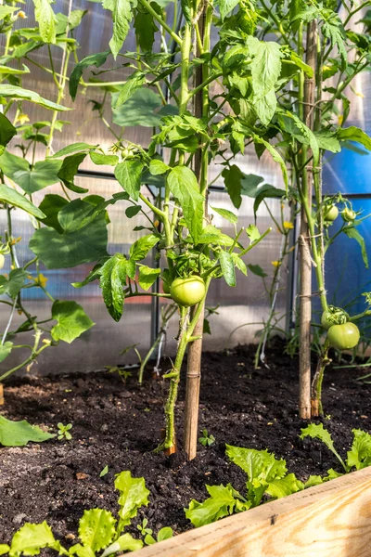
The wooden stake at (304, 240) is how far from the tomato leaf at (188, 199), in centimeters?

53.2 cm

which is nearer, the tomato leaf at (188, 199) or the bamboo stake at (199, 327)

the tomato leaf

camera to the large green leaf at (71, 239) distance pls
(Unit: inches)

70.1 in

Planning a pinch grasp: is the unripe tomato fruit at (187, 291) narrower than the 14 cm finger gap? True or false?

true

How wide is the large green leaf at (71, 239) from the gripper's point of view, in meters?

0.152 m

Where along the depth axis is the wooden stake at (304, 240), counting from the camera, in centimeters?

182.5 cm

